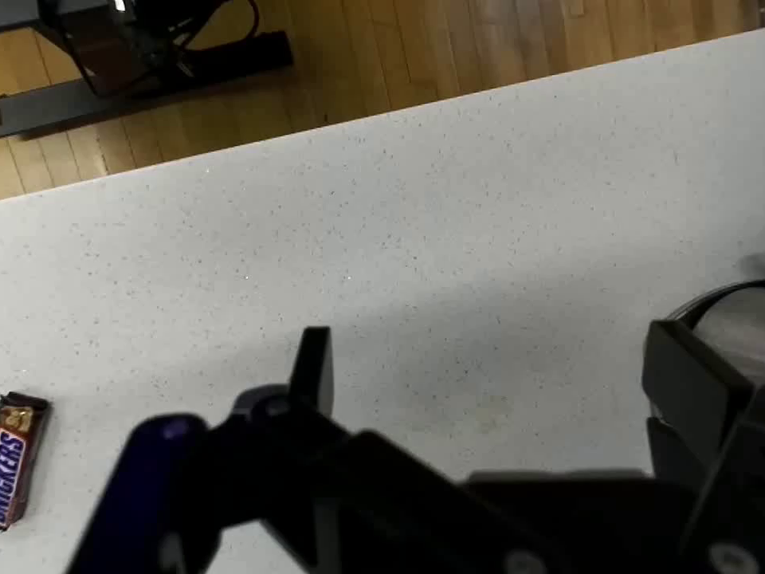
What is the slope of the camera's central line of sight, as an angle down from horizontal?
75°
